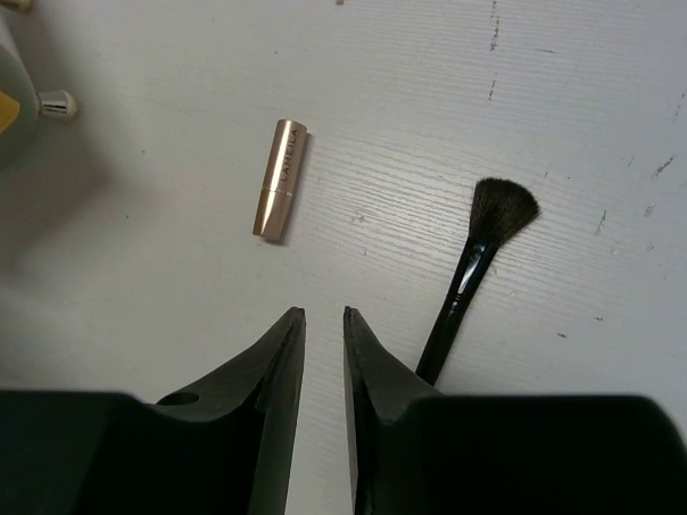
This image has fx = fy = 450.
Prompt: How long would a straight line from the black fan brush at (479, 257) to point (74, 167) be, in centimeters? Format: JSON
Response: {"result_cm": 33.3}

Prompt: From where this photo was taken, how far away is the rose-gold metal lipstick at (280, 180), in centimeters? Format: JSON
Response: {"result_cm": 29.7}

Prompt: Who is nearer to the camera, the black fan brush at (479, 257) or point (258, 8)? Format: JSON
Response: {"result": "black fan brush at (479, 257)"}

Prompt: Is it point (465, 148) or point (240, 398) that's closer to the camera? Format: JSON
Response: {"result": "point (240, 398)"}

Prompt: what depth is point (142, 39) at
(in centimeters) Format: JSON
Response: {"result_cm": 36.4}

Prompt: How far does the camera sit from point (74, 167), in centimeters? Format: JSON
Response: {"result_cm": 37.1}

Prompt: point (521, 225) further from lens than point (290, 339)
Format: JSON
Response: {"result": true}

